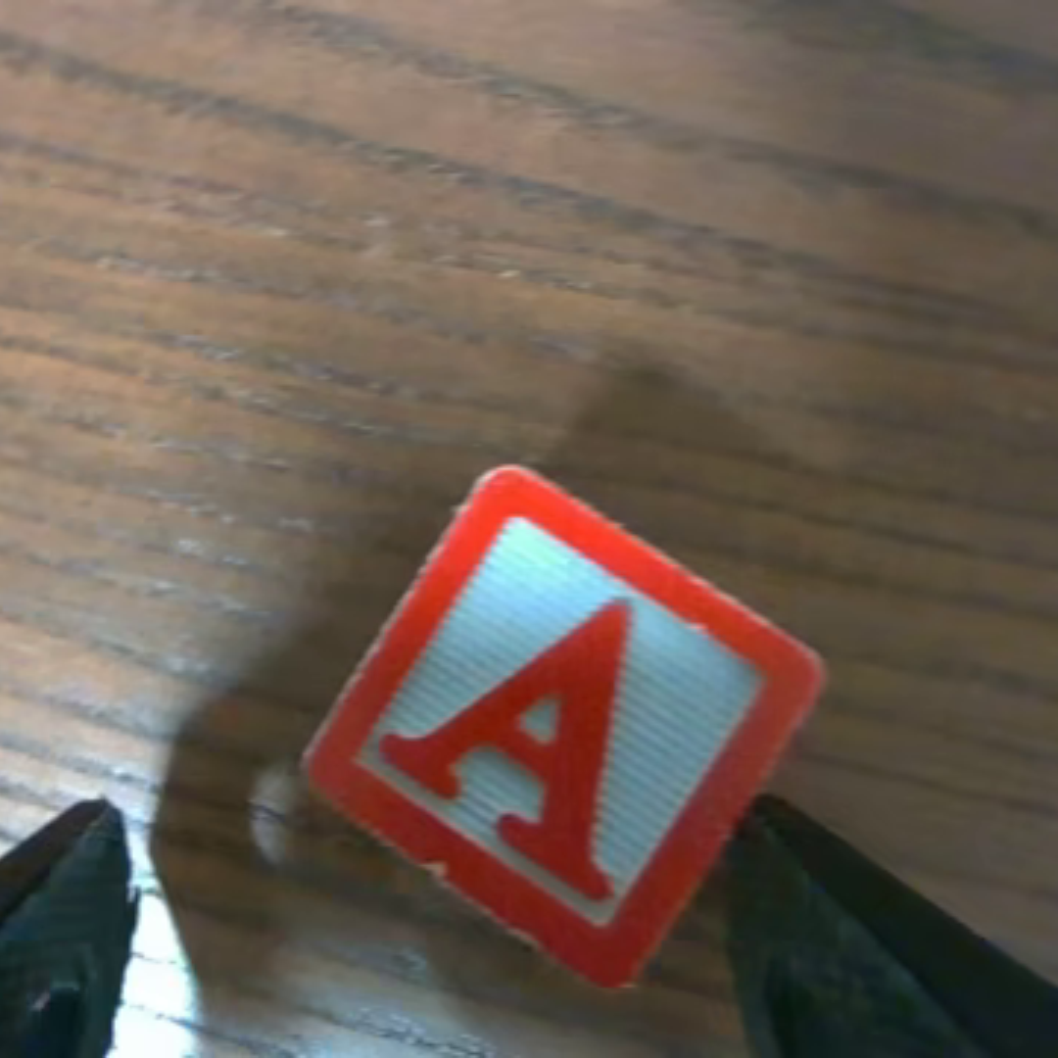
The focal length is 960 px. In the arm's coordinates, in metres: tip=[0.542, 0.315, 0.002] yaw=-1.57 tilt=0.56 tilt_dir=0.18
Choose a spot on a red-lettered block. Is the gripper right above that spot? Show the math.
Red-lettered block: pixel (574, 706)
Spot straight below the gripper: (423, 858)
Gap right in the image ≈ 0.014 m
Gap up in the image ≈ 0.018 m
Image right, in the arm's axes = (cos(yaw), sin(yaw)) = (cos(-1.57), sin(-1.57)) = (0.001, -1.000)
Image up, in the arm's axes = (-sin(yaw), cos(yaw)) = (1.000, 0.001)
Move = gap right · image right + gap up · image up = 0.014 · (0.001, -1.000) + 0.018 · (1.000, 0.001) = (0.018, -0.014) m
New position = tip + move = (0.542, 0.315) + (0.018, -0.014) = (0.560, 0.301) m
Length of the move = √(0.018² + (-0.014)²) = 0.023 m
Lined up (within 0.02 m)? 0.023 ≥ 0.02, so no
